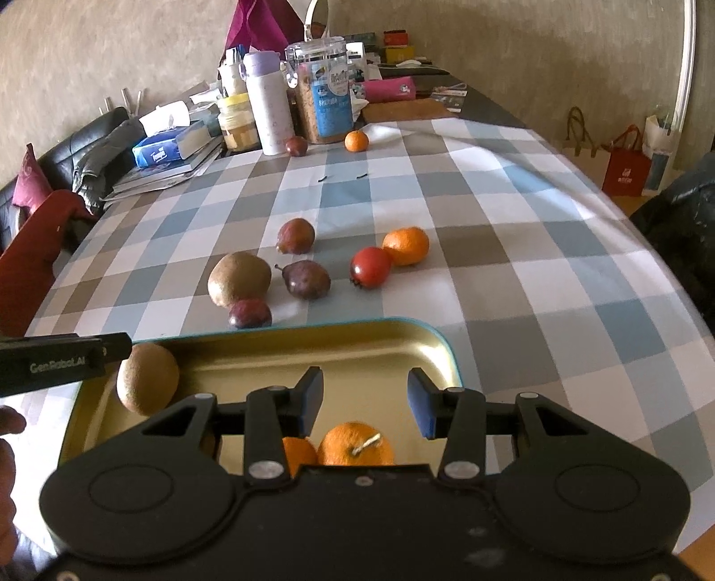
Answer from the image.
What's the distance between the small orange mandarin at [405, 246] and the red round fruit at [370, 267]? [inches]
1.4 inches

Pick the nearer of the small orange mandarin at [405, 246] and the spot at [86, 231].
the small orange mandarin at [405, 246]

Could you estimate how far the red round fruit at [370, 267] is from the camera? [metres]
0.276 metres

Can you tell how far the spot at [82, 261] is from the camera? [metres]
0.408 metres

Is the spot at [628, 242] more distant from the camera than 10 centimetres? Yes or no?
yes

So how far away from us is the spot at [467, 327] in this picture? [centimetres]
25.4 centimetres

